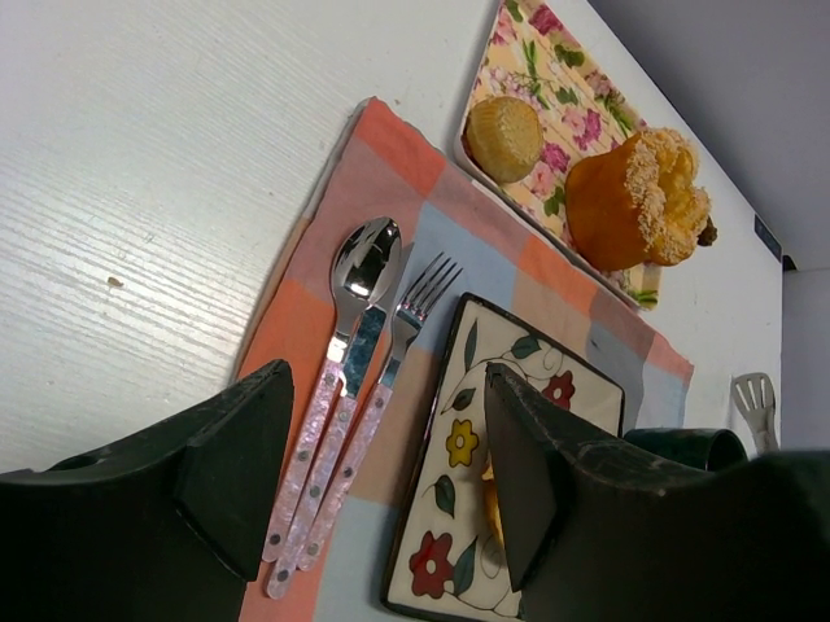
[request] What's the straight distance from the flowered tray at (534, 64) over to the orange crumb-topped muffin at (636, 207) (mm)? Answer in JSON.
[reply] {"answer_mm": 171}
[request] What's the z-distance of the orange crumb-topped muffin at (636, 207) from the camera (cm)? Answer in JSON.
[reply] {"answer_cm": 42.0}
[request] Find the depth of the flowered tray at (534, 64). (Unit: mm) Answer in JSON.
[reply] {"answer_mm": 473}
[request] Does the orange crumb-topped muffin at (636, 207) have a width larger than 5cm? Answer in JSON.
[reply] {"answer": true}
